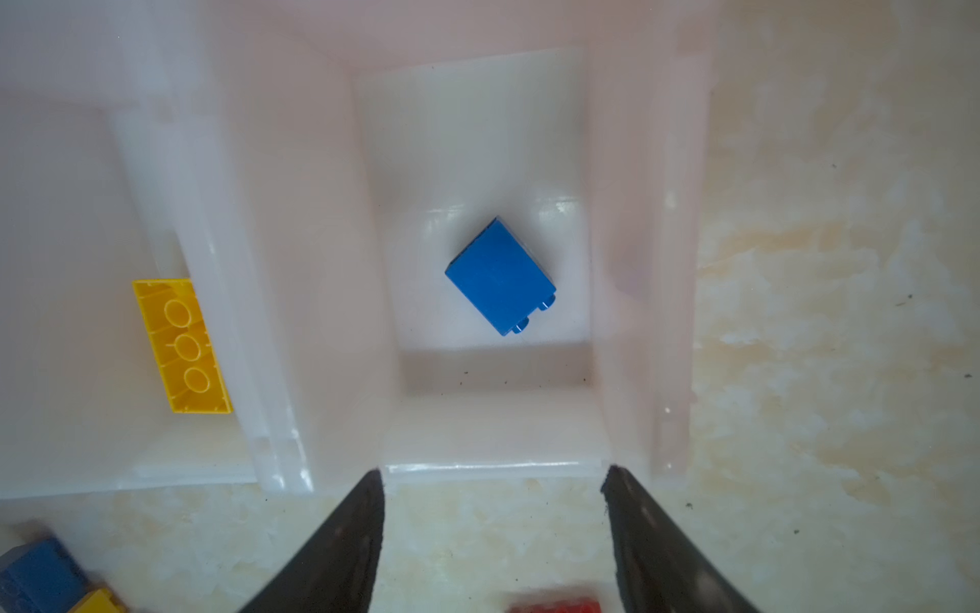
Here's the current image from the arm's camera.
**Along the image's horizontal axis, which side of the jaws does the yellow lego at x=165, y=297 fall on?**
left

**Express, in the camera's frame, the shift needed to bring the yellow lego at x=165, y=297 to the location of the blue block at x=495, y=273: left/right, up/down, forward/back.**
right 15.2 centimeters / up 1.0 centimeters / back 1.0 centimeters

